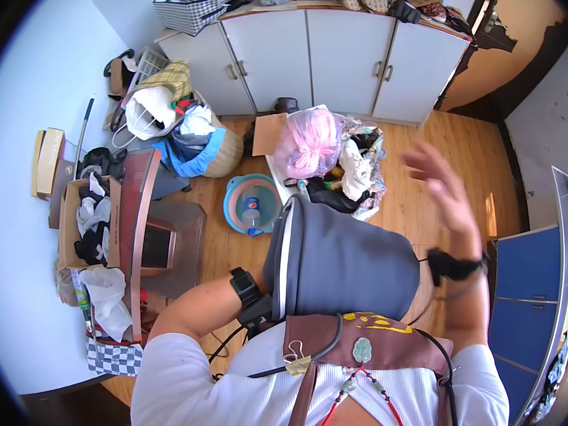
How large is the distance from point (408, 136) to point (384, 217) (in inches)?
24.31

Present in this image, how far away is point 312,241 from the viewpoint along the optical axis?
0.313 meters

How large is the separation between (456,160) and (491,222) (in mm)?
530

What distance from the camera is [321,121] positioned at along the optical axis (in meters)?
0.809

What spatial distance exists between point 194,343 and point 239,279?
0.132 meters

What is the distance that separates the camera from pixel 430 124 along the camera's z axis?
1.253 meters

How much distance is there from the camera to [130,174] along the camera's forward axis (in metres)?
0.765

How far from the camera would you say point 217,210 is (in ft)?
4.485

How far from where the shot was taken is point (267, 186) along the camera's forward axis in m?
1.375

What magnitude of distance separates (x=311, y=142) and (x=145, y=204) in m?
0.701

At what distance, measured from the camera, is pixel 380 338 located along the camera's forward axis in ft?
0.690

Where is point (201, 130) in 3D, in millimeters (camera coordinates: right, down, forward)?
(-398, -392, 937)

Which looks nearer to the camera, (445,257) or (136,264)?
(445,257)

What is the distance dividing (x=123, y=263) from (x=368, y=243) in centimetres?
81.4

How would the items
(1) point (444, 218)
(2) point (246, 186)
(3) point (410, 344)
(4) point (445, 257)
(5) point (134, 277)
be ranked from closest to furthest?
1. (3) point (410, 344)
2. (1) point (444, 218)
3. (4) point (445, 257)
4. (5) point (134, 277)
5. (2) point (246, 186)

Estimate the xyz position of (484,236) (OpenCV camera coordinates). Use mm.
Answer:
(1367, 161, 1007)

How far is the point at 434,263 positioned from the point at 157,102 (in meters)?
1.189

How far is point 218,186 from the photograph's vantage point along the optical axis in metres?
1.430

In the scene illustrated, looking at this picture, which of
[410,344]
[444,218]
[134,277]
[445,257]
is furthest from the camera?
[134,277]

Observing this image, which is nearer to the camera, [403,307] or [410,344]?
[410,344]

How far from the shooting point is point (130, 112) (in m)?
0.747

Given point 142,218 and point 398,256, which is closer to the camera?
point 398,256

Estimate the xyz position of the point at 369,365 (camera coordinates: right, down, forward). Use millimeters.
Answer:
(89, 164, 178)
